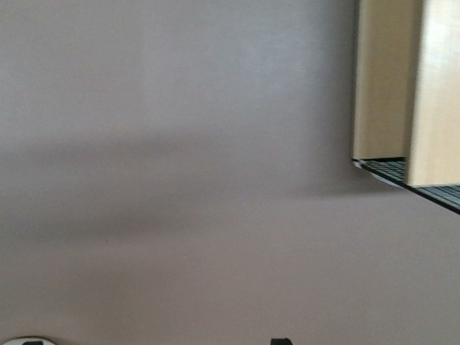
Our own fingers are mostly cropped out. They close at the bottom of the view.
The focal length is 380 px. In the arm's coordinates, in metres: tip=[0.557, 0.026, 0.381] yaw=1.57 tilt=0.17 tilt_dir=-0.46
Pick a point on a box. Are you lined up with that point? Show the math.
Box: at (428, 76)
Where the gripper would land: (201, 166)
Error right in the picture ≈ 0.211 m
Error up in the picture ≈ 0.107 m
Picture right, in the arm's axes = (cos(yaw), sin(yaw)) = (cos(1.57), sin(1.57)) = (0.001, 1.000)
Picture up, in the arm's axes = (-sin(yaw), cos(yaw)) = (-1.000, 0.001)
Move = error right × picture right + error up × picture up = 0.211 × (0.001, 1.000) + 0.107 × (-1.000, 0.001) = (-0.107, 0.211) m
New position = tip + move = (0.557, 0.026) + (-0.107, 0.211) = (0.450, 0.237) m
Length of the move = √((-0.107)² + 0.211²) = 0.237 m
Lined up (within 0.02 m)? 0.237 ≥ 0.02, so no
